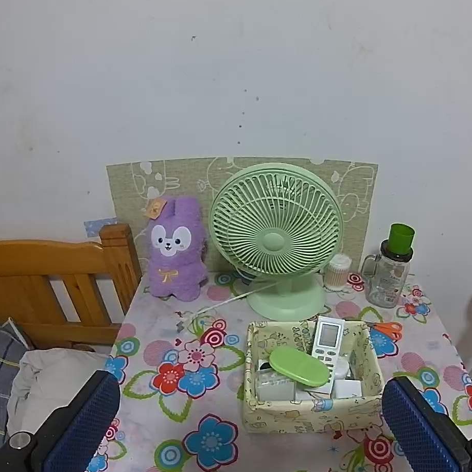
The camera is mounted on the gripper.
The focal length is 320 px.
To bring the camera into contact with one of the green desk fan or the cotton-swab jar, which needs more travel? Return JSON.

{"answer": "the cotton-swab jar"}

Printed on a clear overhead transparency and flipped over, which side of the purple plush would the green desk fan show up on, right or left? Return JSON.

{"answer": "left"}

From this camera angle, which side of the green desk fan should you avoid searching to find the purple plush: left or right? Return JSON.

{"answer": "right"}

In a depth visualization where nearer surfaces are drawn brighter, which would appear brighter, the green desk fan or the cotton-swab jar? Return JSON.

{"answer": "the green desk fan"}

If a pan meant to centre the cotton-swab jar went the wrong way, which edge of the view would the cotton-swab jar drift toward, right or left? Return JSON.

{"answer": "right"}

